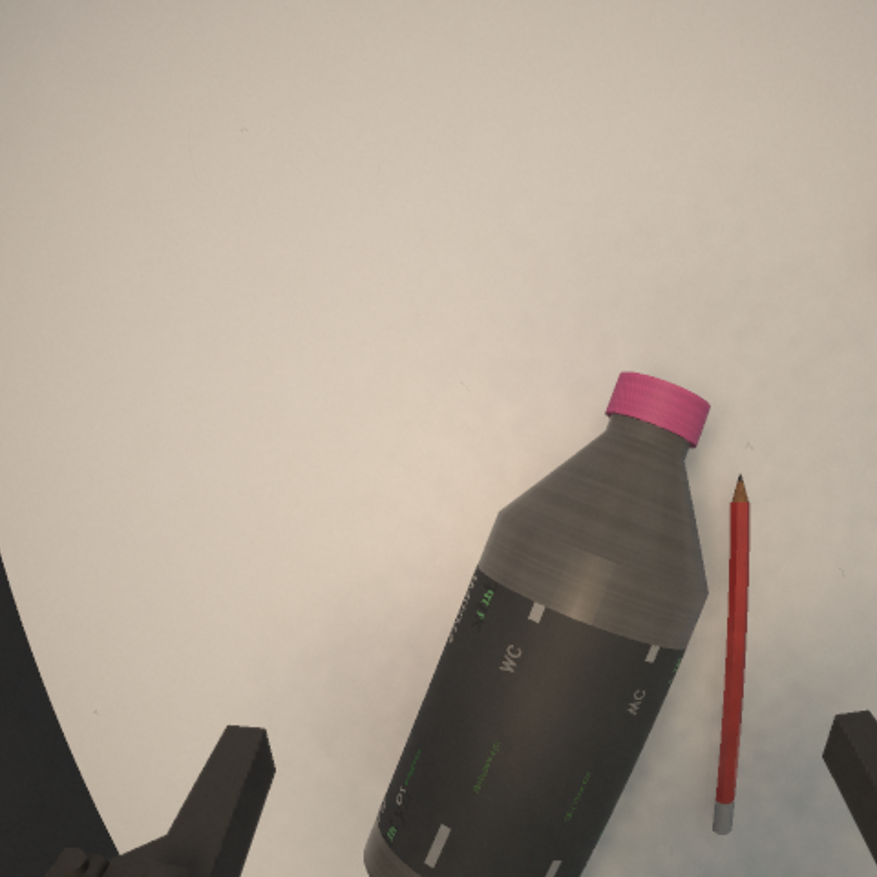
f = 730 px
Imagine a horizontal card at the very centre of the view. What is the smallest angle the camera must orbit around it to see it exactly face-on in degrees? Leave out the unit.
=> 11
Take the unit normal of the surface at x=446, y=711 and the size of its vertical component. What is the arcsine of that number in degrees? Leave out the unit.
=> 42
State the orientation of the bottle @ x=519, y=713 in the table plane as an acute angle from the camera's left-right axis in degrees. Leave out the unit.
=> 68
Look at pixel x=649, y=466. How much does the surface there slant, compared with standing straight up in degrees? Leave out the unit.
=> 58
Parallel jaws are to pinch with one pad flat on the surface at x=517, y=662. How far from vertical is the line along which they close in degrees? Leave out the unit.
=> 22
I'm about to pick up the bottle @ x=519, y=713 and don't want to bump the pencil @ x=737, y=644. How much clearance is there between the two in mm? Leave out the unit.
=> 22
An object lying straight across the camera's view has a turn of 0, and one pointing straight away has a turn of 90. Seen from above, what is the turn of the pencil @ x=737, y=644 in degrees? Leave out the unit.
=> 89
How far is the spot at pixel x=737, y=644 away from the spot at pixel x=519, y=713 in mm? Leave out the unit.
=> 95
